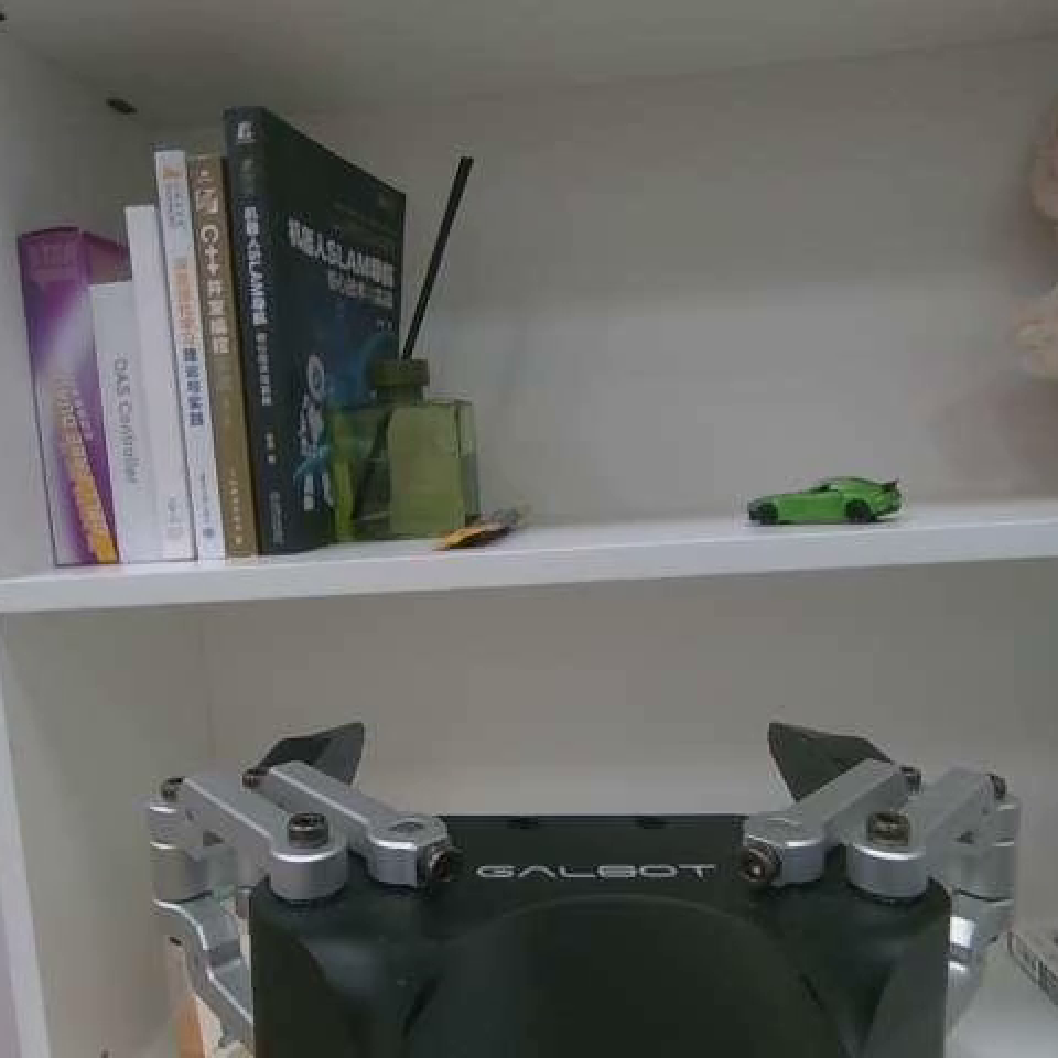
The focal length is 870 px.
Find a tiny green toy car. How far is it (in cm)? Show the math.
Location: (860, 501)
Edge pixels: (754, 500), (900, 500)
Size in pixels = 900 − 754 = 146 px
Real size ≈ 7.7 cm
Depth = focal length × real size / size in pixels = 870 × 7.7 / 146 = 45.9 cm
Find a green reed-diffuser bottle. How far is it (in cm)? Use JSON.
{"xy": [400, 450], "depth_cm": 56.5}
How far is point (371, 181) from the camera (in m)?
0.616
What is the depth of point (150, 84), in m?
0.603
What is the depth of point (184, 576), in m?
0.468
